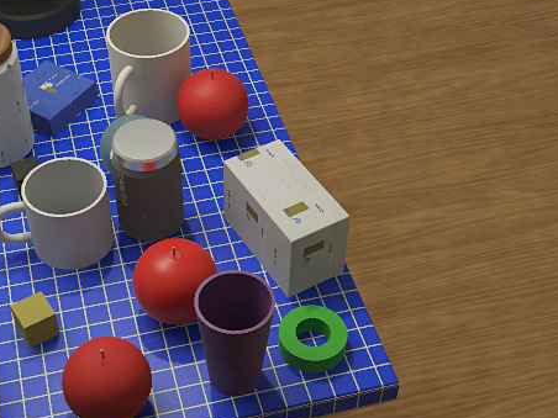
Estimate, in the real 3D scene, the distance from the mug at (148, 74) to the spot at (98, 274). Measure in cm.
23.4 cm

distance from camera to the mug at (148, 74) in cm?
102.6 cm

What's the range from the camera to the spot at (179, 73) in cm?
104.6 cm

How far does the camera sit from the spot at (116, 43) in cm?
107.2 cm

